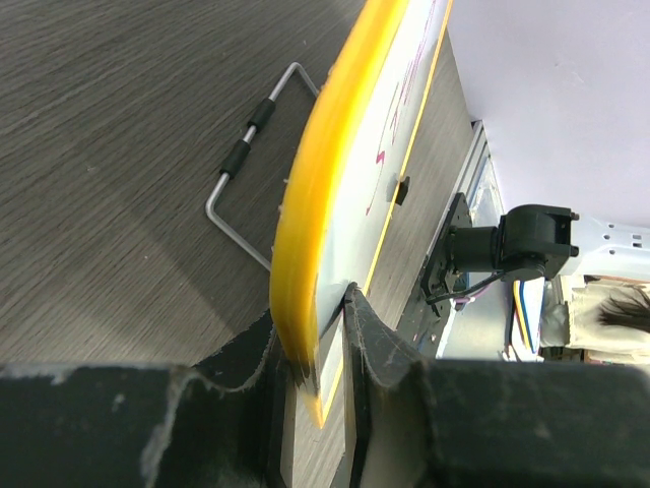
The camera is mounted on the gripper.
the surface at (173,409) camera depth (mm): 31
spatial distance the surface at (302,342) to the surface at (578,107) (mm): 743
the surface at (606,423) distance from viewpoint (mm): 31
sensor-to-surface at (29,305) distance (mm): 165
